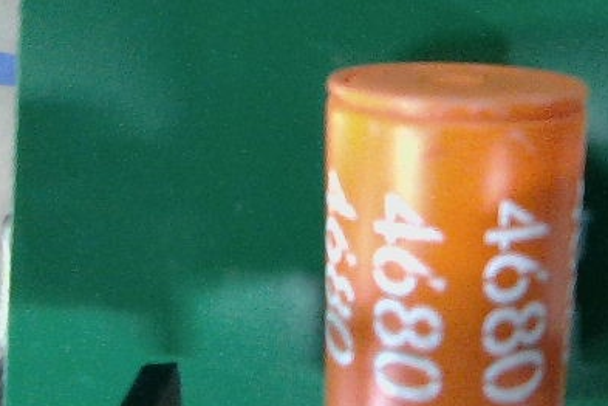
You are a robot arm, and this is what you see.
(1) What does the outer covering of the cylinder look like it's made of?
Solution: It looks like a smooth, shiny plastic wrap.
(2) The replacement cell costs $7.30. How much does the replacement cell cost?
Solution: $7.30
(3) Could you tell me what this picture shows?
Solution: A shiny orange cylinder printed with white 4680 markings stands out against a green surface, with a small dark tip poking in at the bottom edge.
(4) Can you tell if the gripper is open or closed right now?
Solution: I can't tell for sure, because only a dark tip that may be part of the gripper shows at the bottom edge.
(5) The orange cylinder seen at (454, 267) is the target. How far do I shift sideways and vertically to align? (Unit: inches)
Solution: 0.2 inches right, 1.5 inches up
